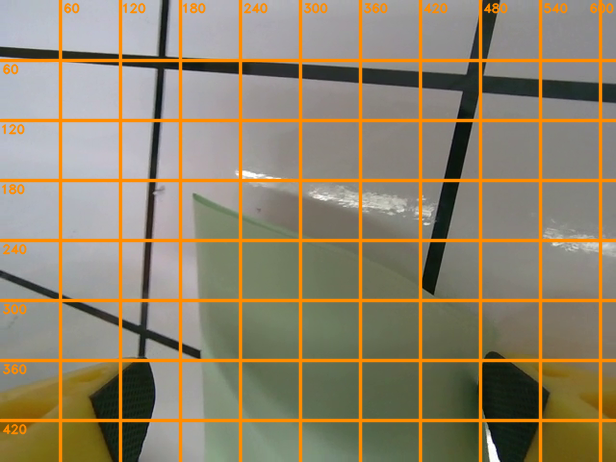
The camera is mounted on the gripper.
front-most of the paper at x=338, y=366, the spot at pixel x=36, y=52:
paper at x=338, y=366
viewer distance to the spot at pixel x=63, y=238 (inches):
6.3
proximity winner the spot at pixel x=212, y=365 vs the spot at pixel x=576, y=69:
spot at pixel x=576, y=69
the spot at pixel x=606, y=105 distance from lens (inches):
3.3
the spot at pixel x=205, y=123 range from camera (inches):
4.9
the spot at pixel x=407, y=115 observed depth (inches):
3.9
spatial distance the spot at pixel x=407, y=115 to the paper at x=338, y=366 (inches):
3.0
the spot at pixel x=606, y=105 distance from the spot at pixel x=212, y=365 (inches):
5.4
